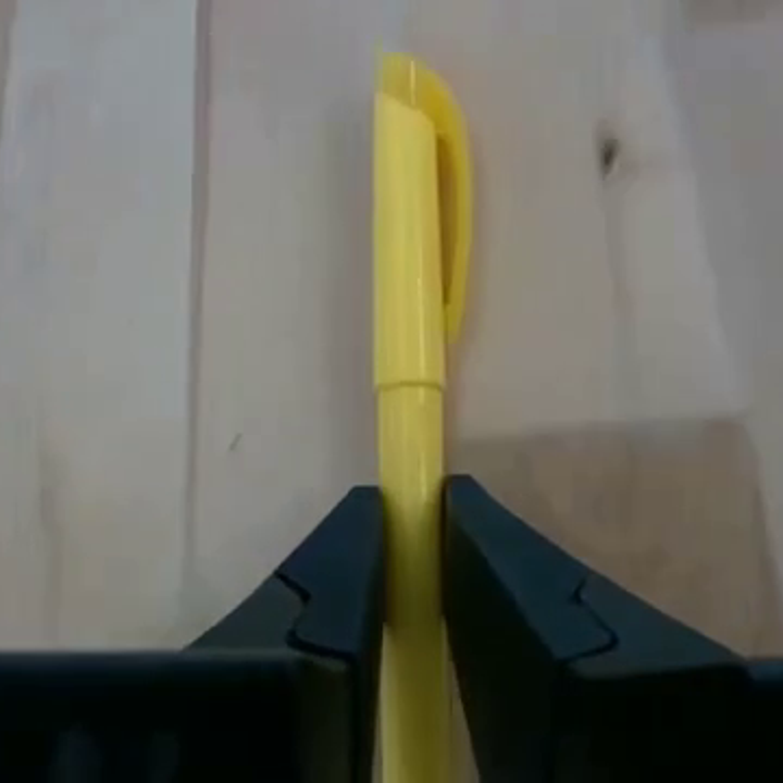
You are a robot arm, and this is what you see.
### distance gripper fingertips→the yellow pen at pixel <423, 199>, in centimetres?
5.1

